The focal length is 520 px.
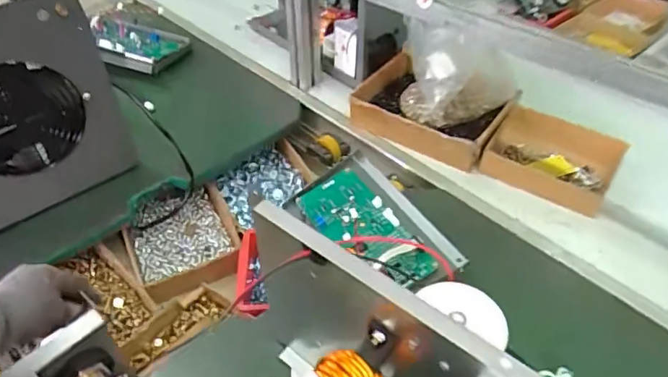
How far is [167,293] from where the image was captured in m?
0.680

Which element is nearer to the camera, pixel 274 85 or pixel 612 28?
pixel 274 85

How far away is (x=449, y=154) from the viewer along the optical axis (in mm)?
777

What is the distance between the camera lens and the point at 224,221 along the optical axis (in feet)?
2.547

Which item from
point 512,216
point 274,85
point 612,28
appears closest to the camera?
point 512,216

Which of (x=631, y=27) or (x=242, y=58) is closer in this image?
(x=242, y=58)

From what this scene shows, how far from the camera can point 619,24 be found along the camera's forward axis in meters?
1.248

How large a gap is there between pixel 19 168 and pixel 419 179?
54.0 centimetres

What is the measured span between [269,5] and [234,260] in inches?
19.84

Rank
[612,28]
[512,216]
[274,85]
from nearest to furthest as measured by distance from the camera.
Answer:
[512,216], [274,85], [612,28]

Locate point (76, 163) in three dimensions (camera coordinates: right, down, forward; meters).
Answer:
(-0.362, -0.035, 0.729)

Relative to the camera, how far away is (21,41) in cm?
61.7

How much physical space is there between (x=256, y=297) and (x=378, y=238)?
0.192 meters

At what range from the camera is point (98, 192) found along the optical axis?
70.2 centimetres

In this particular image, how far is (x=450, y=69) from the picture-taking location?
2.426ft

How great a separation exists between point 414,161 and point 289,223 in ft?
1.491

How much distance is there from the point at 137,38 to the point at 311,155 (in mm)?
405

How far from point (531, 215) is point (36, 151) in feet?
2.126

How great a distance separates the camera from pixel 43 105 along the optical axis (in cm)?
63.8

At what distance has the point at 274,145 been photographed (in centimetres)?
87.9

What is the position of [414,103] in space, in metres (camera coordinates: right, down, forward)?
(0.125, -0.130, 0.805)

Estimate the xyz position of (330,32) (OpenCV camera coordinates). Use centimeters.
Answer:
(-0.6, -26.8, 90.3)

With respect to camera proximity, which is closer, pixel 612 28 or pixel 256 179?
pixel 256 179
